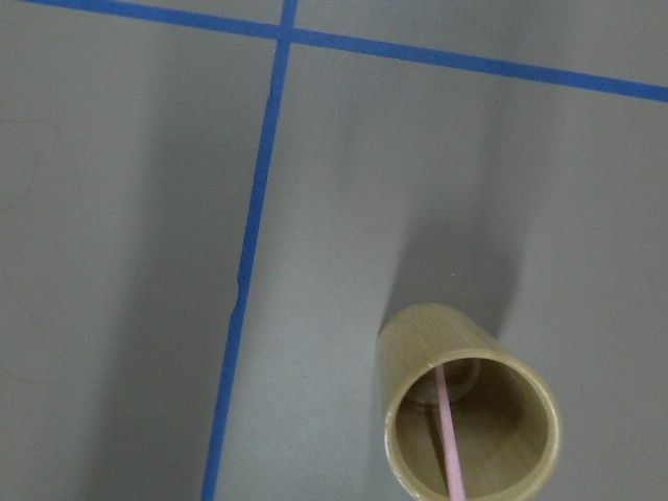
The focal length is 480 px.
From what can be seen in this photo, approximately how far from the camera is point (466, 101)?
338 millimetres

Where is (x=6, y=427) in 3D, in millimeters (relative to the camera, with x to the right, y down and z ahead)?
(-254, 138, 371)

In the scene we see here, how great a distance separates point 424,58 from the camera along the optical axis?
13.28 inches

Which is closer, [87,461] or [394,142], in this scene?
[394,142]

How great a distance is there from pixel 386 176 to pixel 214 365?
0.618 ft

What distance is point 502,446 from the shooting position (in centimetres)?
26.4

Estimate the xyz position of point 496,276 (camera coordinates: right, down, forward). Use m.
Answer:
(0.115, 0.019, 0.345)

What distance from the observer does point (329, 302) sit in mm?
352

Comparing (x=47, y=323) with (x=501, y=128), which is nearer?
(x=501, y=128)

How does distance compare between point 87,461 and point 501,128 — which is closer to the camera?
point 501,128

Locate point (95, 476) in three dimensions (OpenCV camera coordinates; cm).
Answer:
(-18.4, 17.5, 37.0)

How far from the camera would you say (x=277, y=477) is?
0.363 meters

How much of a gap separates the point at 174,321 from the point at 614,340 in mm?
319

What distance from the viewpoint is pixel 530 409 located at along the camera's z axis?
0.250m

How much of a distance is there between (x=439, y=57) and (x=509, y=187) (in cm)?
10.3

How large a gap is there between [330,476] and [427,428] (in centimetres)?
10.5

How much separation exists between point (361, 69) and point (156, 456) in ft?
1.066

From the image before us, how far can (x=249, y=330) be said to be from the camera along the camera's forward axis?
357 mm

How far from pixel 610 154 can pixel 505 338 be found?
0.485 ft

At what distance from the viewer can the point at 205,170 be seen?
35.0 cm

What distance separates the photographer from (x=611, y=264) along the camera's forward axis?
341mm
